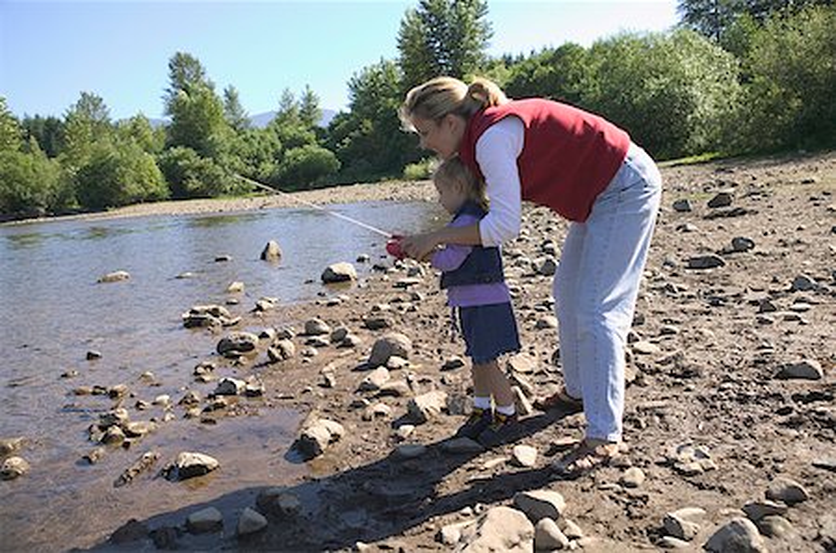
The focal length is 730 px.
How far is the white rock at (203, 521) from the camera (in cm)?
359.4
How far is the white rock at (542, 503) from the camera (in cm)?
325.0
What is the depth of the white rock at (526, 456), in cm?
391.0
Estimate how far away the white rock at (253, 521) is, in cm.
350.0
